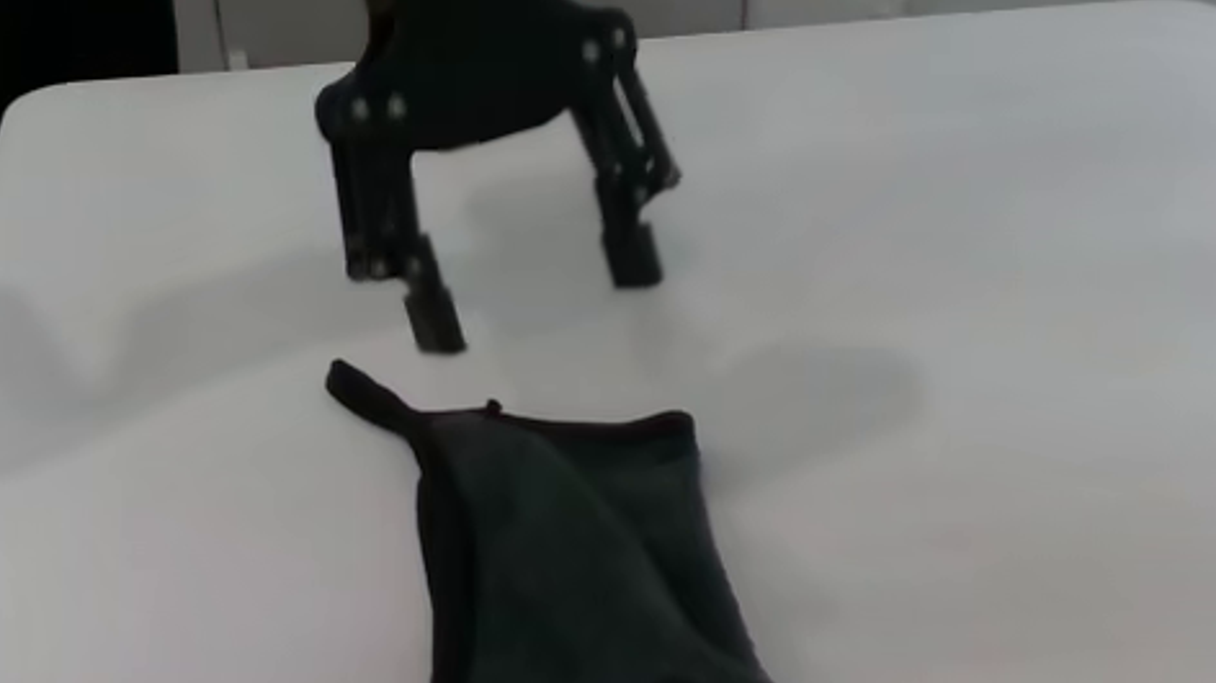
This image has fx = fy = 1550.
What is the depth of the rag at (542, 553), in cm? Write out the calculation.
Real span ≈ 8.4 cm
Edges: (429, 591), (705, 500)
Apparent span = √((705 - 429)² + (591 - 500)²) = 291 px
Depth = focal length · real span / apparent span = 1550 · 8.4 / 291 = 44.7 cm
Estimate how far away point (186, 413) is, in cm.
50.8
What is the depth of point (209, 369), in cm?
52.8
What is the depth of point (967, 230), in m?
0.598
